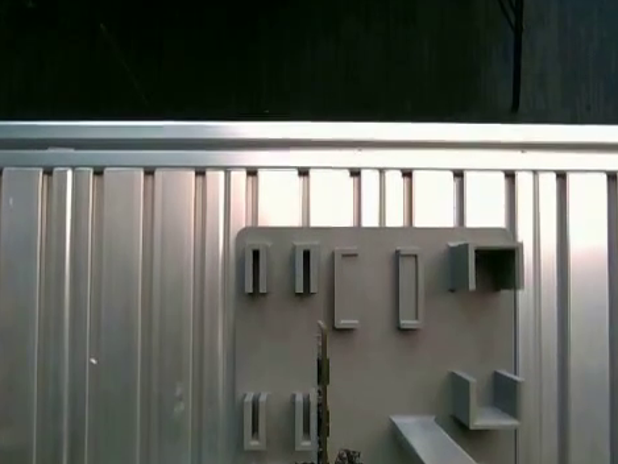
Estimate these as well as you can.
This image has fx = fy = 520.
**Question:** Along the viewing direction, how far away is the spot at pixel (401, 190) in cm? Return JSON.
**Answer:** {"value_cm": 40.6}

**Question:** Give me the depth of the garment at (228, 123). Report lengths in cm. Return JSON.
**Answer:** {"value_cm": null}

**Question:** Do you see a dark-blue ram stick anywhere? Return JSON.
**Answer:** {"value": false}

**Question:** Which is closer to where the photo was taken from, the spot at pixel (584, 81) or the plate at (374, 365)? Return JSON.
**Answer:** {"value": "plate at (374, 365)"}

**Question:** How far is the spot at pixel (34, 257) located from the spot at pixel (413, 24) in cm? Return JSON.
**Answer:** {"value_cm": 114.8}

